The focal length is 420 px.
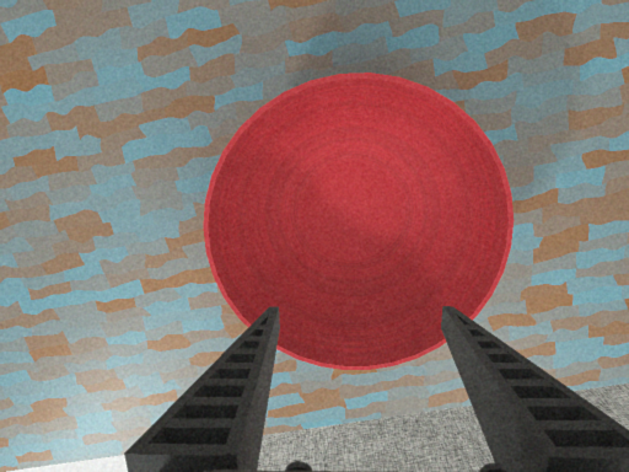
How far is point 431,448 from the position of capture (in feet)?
2.403

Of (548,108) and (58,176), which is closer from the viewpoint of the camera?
(548,108)

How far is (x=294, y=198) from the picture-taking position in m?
0.311

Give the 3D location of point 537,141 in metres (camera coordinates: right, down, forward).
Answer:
(0.156, -0.066, 0.298)

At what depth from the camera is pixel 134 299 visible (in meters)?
0.346

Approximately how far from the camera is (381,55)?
28.6 cm

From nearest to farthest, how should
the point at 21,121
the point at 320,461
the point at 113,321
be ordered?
the point at 21,121 < the point at 113,321 < the point at 320,461

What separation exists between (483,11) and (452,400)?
297 mm

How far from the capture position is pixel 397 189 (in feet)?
1.008

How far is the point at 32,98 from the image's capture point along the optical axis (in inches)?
11.95

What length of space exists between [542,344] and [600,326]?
4.6cm

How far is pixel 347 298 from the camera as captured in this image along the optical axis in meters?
0.320

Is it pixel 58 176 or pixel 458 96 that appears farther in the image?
pixel 58 176

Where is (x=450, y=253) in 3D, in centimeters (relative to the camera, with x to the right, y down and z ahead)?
(9.5, 1.2, 29.6)

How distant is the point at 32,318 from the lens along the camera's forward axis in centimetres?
35.5

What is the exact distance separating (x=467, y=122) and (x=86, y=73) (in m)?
0.257

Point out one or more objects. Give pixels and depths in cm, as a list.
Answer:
- bowl (358,219): 31.5 cm

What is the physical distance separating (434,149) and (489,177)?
4.2 centimetres
